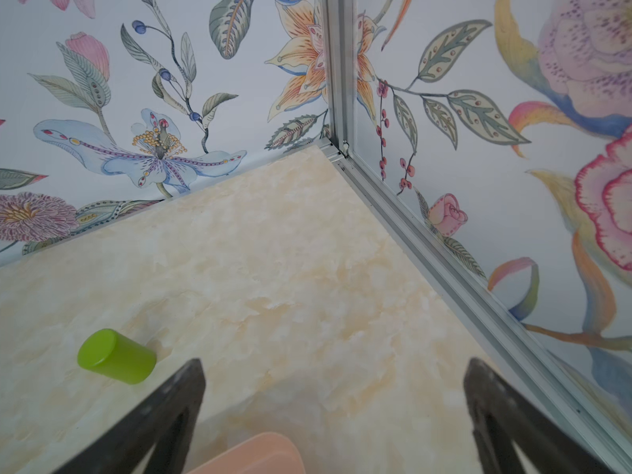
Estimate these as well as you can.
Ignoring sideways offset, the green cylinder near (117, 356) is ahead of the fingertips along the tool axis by 3.4 in.
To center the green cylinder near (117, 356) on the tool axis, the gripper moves 7.1 in to the left and 3.9 in down.
